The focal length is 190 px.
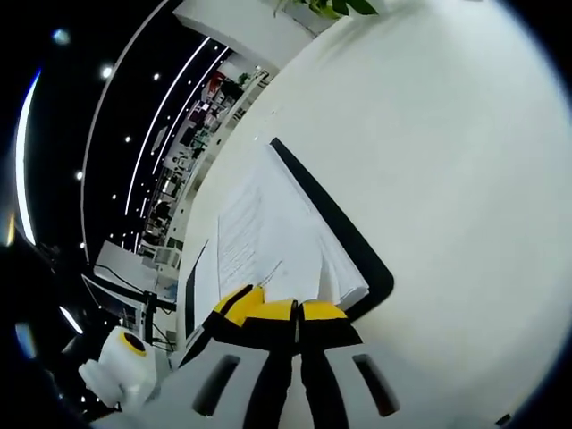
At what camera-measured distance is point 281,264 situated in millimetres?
166

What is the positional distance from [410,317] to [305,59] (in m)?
0.77

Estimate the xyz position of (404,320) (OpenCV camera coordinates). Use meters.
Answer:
(0.061, 0.056, 0.080)

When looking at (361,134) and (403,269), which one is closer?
(403,269)

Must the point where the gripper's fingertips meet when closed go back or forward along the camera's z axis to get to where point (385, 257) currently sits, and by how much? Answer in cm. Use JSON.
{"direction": "back", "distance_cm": 2.0}

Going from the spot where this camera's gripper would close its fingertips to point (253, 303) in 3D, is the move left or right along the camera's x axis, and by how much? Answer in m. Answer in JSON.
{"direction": "left", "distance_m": 0.039}

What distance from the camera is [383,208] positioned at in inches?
4.68

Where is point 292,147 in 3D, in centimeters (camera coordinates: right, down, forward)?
(-0.1, -10.5, 26.0)

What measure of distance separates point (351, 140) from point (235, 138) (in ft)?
2.22

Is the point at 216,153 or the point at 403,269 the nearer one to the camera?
the point at 403,269

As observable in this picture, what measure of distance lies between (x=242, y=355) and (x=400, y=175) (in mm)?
138

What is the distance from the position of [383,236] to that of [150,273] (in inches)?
194.16

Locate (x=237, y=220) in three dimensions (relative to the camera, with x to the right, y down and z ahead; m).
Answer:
(-0.087, 0.001, 0.287)

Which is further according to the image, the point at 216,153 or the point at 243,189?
the point at 216,153

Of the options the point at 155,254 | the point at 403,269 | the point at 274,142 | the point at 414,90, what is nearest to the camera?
the point at 403,269

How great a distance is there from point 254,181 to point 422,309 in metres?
0.28

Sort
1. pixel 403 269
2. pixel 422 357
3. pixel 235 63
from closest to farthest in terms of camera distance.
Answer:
pixel 422 357 → pixel 403 269 → pixel 235 63

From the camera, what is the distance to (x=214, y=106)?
3.90 m

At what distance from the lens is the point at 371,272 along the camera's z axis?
10.8 centimetres

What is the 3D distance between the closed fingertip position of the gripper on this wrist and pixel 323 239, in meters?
0.05

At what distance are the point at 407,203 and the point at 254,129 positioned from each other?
0.53m

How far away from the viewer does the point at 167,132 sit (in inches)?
183.00

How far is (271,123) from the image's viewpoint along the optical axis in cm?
40.3

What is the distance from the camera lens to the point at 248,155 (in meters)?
0.43

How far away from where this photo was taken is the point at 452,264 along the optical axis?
0.07 metres

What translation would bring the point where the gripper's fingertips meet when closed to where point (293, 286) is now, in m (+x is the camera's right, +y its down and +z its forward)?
(-0.004, -0.009, 0.017)

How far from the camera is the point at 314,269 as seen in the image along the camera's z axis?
13.2cm
